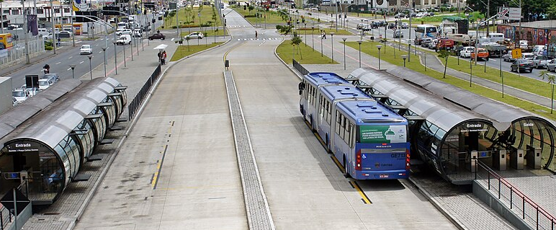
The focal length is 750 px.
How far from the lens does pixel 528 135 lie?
2701 cm

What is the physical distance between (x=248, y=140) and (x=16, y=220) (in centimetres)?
1954

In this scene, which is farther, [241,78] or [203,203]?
[241,78]

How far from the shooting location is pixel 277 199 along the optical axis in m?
26.1

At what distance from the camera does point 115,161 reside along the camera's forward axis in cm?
3305

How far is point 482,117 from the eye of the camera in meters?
26.8

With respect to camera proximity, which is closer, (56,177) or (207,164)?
(56,177)

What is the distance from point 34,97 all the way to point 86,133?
5903 millimetres

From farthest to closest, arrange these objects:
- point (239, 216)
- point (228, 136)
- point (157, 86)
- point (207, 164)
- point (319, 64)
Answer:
point (319, 64)
point (157, 86)
point (228, 136)
point (207, 164)
point (239, 216)

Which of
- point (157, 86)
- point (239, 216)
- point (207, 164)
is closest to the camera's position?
point (239, 216)

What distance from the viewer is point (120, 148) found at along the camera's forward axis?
3588cm

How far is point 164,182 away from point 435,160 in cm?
1032

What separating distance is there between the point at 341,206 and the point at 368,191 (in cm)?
236

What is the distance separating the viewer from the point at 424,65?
73.8 metres

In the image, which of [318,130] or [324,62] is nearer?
[318,130]

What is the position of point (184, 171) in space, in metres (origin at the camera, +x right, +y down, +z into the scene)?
(-3.85, 2.30, 30.86)

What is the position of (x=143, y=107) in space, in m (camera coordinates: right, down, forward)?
(-8.83, -0.52, 49.60)

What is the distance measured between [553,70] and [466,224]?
50.8m

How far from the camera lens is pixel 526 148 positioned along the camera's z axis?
27551 mm

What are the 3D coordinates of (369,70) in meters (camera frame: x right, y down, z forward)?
(5.05, -2.47, 41.49)

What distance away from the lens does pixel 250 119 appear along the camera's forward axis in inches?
1702

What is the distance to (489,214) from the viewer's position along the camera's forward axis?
23421 millimetres

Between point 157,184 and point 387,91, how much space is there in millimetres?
12107
